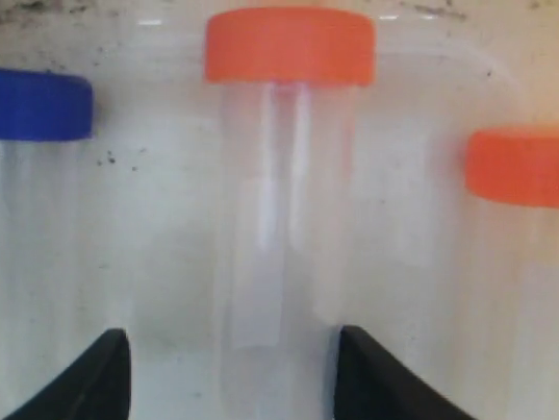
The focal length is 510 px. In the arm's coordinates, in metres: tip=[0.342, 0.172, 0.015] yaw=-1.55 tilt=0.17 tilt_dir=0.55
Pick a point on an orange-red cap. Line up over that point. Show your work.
Orange-red cap: at (517, 166)
Where the gripper would land: (235, 345)
Gap right in the picture ≈ 0.057 m
Gap up in the picture ≈ 0.048 m
Picture right, in the arm's axes = (cos(yaw), sin(yaw)) = (cos(-1.55), sin(-1.55)) = (0.021, -1.000)
Picture up, in the arm's axes = (-sin(yaw), cos(yaw)) = (1.000, 0.021)
Move = gap right · picture right + gap up · picture up = 0.057 · (0.021, -1.000) + 0.048 · (1.000, 0.021) = (0.049, -0.056) m
Goal = tip + move = (0.342, 0.172) + (0.049, -0.056) = (0.391, 0.116) m
Distance to move = √(0.049² + (-0.056)²) = 0.074 m
Lined up to begin with (within 0.02 m)? 0.074 ≥ 0.02, so no
